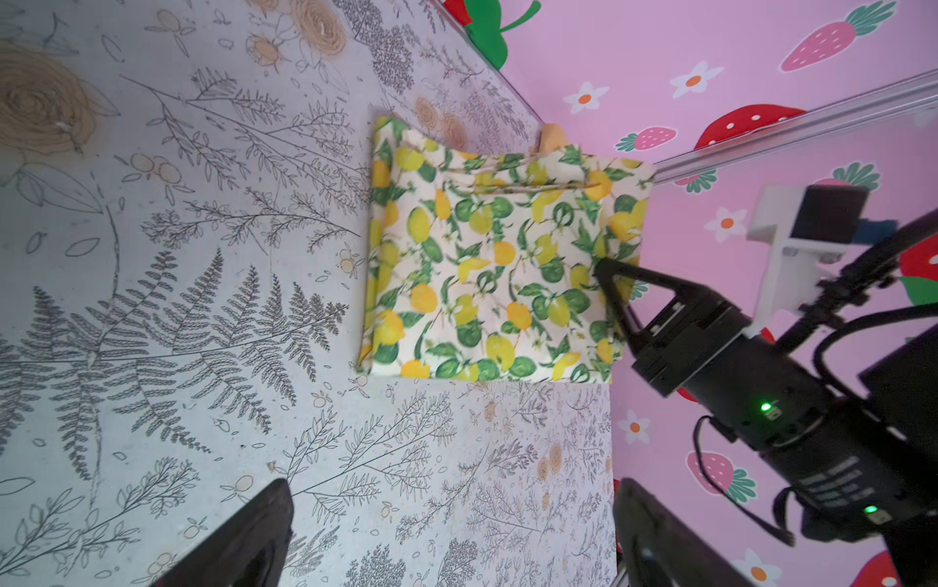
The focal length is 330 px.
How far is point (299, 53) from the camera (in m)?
0.224
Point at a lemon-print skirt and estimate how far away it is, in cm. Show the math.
Location: (493, 231)
Opposite edges: (479, 380), (514, 153)
Apparent size = sqrt((514 - 479)^2 + (380 - 153)^2) = 230 px
Actual size: about 19.2 cm
Distance = focal length * actual size / apparent size = 330 * 19.2 / 230 = 27.5 cm
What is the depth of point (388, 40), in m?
0.283
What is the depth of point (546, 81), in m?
0.464
